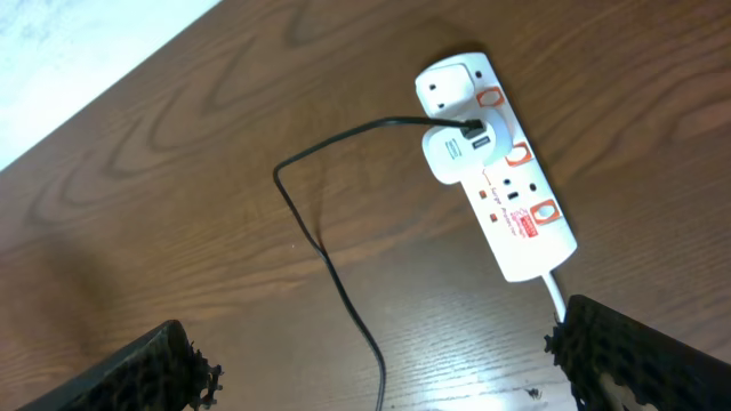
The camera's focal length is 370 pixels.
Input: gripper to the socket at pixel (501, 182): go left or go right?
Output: Right, no doubt.
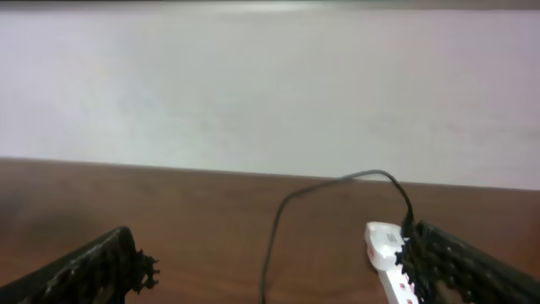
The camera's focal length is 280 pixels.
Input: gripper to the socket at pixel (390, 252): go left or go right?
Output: Right, no doubt.
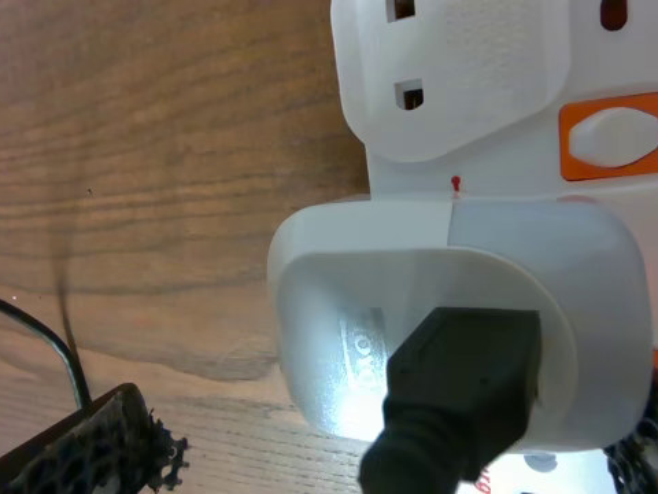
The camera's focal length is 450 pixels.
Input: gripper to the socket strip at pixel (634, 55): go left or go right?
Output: Right, no doubt.
